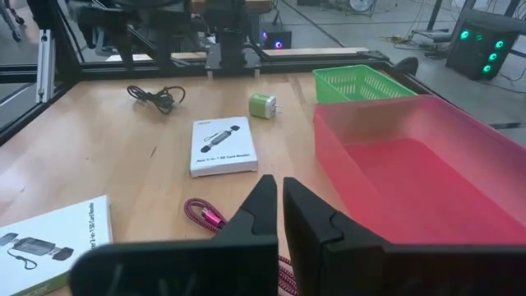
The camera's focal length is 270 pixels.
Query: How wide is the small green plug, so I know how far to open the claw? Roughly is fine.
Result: 0.04 m.
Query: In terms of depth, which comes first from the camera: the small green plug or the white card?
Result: The white card.
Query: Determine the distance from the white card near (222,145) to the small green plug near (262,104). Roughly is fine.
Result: 0.12 m.
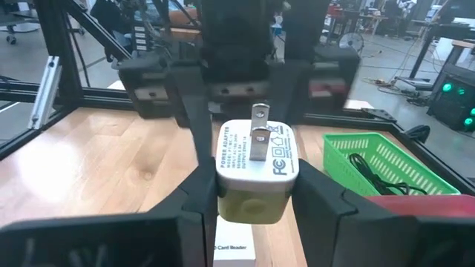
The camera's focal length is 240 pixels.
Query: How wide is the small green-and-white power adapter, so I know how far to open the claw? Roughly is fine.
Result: 0.03 m.
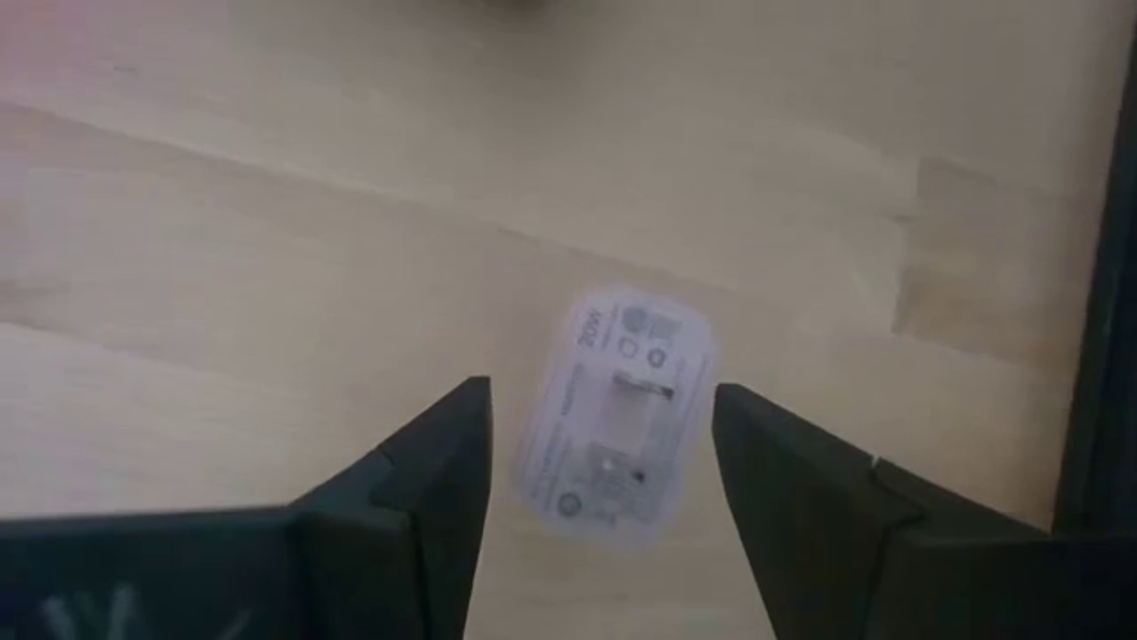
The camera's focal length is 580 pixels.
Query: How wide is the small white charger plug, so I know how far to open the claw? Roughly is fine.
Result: 0.04 m.
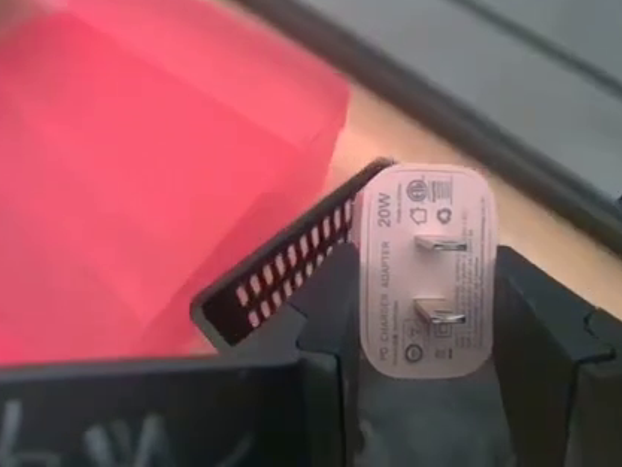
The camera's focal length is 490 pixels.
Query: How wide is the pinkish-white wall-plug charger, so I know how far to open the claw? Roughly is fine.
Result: 0.03 m.
